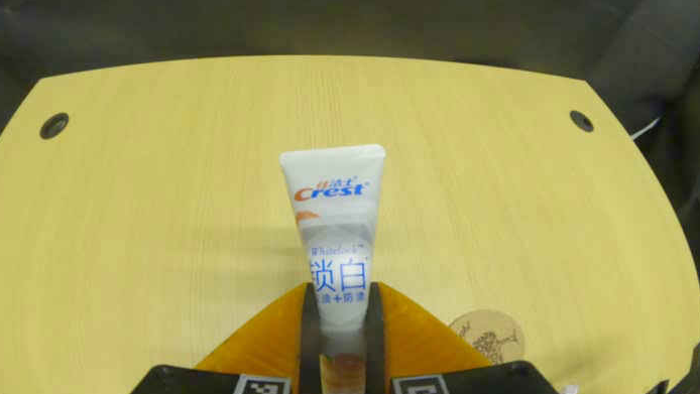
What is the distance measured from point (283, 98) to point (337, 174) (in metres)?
0.361

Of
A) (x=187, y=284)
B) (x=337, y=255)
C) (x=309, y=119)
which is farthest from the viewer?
(x=309, y=119)

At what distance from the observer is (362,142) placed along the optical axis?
40.6 cm

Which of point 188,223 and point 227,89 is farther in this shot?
point 227,89

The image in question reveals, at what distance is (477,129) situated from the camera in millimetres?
445

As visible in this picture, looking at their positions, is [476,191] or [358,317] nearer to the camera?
[358,317]

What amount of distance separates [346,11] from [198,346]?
0.568m

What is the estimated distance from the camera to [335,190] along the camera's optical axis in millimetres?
113

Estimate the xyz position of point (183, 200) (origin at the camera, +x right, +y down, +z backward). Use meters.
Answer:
(-0.184, 0.009, -0.321)

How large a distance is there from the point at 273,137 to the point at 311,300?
297mm

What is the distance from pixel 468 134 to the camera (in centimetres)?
43.7

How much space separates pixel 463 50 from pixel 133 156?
1.924ft

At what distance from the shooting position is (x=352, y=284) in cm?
12.2

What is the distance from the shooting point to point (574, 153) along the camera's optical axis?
428 mm

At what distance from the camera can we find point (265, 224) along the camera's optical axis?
32.7 centimetres

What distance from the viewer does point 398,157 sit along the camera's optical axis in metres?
0.401

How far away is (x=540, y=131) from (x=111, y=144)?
0.649 meters

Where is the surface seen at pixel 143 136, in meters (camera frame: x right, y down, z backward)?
(-0.273, -0.081, -0.352)

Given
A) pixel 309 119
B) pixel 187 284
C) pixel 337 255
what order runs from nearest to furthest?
pixel 337 255, pixel 187 284, pixel 309 119

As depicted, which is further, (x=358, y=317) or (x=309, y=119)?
(x=309, y=119)

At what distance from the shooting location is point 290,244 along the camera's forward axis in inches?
12.61

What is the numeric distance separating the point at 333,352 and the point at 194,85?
1.499ft

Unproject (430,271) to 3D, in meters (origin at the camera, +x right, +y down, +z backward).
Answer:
(0.081, 0.088, -0.310)
